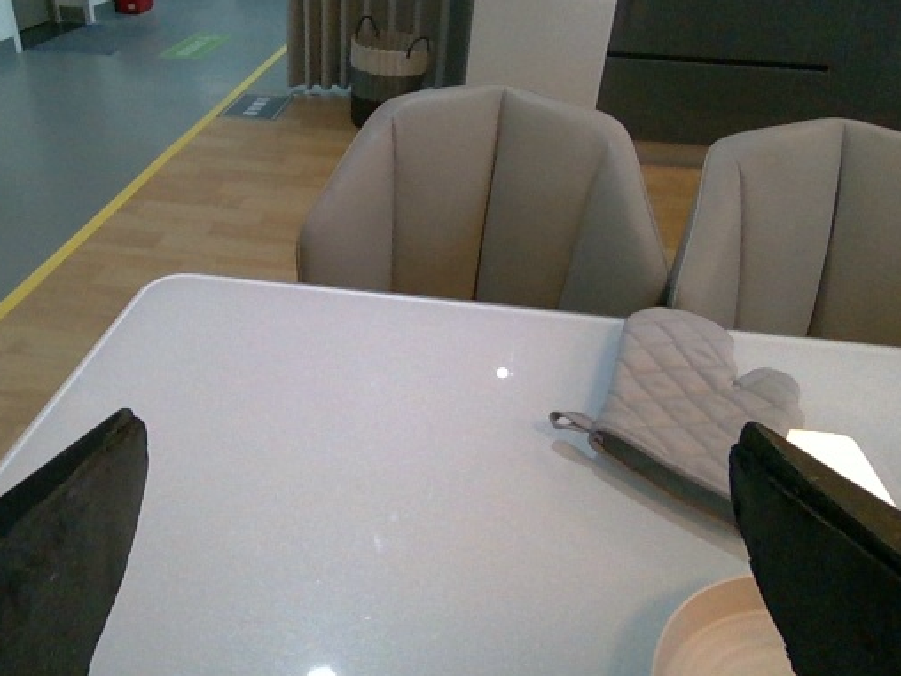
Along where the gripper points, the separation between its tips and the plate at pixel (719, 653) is 7.1 in.
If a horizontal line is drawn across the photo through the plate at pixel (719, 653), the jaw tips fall above it.
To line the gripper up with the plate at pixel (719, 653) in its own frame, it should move 8.1 in to the right and 13.2 in down.
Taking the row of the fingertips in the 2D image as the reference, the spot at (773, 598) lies below it.
